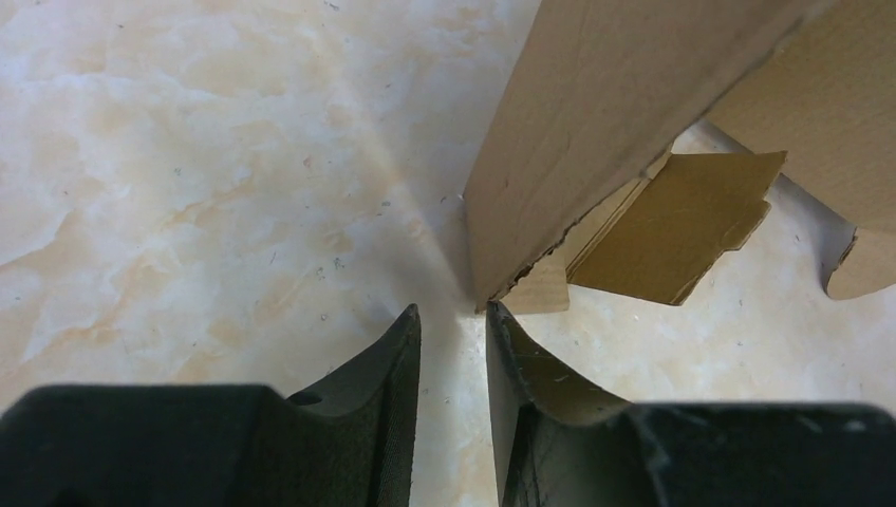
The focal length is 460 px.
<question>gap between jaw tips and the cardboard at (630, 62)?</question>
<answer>0.096 metres</answer>
